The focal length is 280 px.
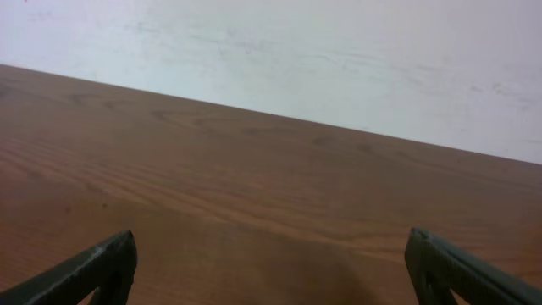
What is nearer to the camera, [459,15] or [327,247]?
[327,247]

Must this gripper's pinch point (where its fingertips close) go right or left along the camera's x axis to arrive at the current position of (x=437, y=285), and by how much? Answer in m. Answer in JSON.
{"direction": "right", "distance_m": 0.051}

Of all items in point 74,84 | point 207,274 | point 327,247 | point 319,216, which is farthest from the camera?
point 74,84

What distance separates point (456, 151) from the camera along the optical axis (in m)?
0.563

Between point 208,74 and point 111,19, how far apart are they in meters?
0.243

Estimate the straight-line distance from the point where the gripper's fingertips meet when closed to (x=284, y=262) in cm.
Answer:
21.2

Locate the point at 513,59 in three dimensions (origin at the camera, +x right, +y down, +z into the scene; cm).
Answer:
(43.5, -16.3, 48.3)

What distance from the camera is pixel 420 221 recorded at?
0.367m

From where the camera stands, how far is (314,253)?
0.302 m

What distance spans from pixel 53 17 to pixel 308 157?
2.144 ft

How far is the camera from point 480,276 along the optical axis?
0.064 m

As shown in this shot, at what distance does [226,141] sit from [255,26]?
0.786 ft

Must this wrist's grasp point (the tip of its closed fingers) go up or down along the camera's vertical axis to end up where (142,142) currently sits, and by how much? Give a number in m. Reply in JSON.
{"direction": "up", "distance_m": 0.049}

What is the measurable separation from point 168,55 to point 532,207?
71.9cm

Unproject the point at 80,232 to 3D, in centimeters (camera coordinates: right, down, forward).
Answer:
(-20.2, 8.7, 29.1)

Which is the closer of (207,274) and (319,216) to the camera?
(207,274)

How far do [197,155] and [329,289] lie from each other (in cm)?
27.8

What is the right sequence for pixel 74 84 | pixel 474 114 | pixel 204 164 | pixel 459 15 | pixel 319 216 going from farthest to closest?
pixel 74 84 > pixel 474 114 > pixel 459 15 > pixel 204 164 > pixel 319 216

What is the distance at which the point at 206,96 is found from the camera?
626 millimetres

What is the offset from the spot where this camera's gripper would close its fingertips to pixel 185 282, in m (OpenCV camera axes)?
(-0.078, 0.088, 0.162)

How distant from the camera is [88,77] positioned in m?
0.669

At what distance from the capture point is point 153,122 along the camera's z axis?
0.523 metres

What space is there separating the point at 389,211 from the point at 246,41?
1.352ft

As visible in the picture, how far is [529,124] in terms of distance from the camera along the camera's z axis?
0.523 meters

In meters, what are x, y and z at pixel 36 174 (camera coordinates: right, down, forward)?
(-0.309, 0.030, 0.362)

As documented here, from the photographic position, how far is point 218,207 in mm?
348

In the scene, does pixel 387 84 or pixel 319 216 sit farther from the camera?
pixel 387 84
